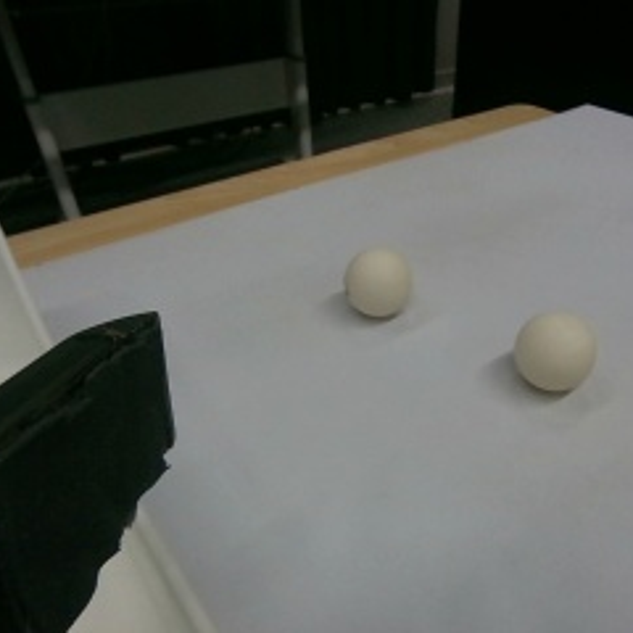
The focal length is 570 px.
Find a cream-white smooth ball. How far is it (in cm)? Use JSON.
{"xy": [555, 341], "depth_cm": 27.4}
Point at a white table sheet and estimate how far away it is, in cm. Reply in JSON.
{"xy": [396, 494], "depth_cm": 24.3}
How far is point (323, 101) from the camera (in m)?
2.42
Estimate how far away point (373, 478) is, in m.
0.25
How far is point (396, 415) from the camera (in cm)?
27.9
